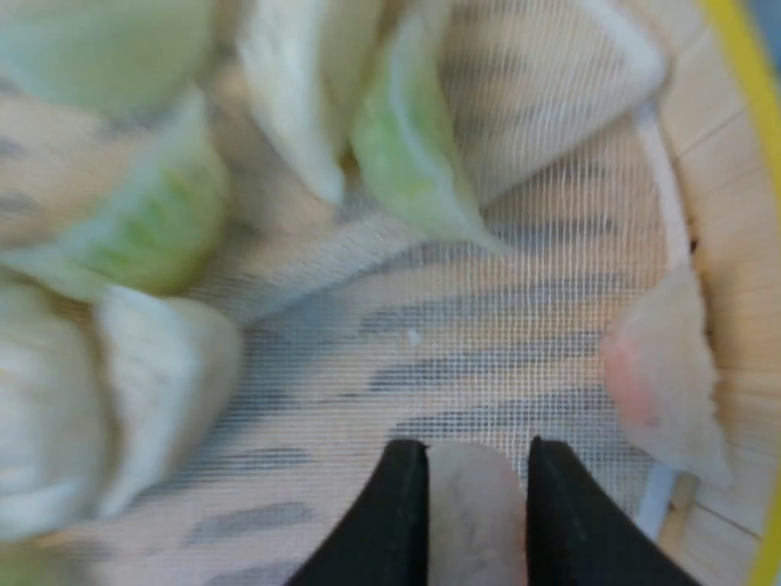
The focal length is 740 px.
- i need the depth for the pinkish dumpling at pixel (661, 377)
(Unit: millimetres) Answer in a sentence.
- The pinkish dumpling at pixel (661, 377) sits 164 mm from the camera.
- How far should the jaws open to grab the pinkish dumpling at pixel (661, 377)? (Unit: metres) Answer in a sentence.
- The pinkish dumpling at pixel (661, 377) has a width of 0.024 m.
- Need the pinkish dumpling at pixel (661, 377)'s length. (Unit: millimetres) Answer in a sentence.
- A ruler laid along the pinkish dumpling at pixel (661, 377) would read about 40 mm.
